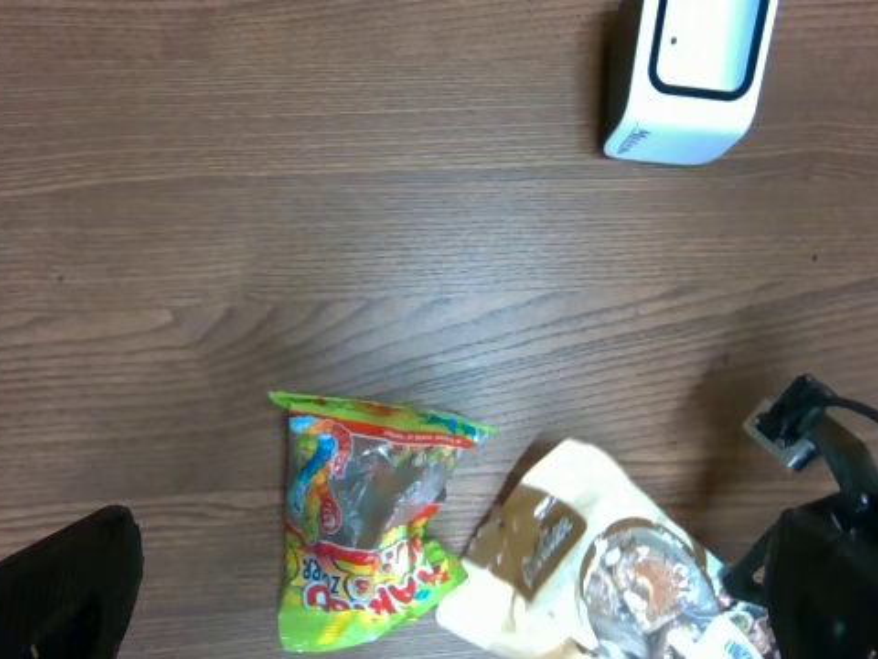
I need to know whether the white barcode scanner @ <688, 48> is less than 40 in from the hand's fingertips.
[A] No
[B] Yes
B
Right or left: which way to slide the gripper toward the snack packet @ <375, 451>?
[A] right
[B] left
B
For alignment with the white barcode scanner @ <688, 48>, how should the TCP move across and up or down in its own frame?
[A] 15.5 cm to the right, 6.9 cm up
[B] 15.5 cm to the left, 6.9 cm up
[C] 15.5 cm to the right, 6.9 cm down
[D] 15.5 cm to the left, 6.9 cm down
A
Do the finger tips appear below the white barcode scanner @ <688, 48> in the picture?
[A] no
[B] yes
B
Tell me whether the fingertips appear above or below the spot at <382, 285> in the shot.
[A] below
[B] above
A
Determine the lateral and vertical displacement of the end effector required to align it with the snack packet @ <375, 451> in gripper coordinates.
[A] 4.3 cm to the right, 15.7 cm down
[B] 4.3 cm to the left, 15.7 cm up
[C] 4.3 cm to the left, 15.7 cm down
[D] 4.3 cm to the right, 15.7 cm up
C
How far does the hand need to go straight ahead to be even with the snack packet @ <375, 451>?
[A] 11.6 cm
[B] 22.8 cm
B
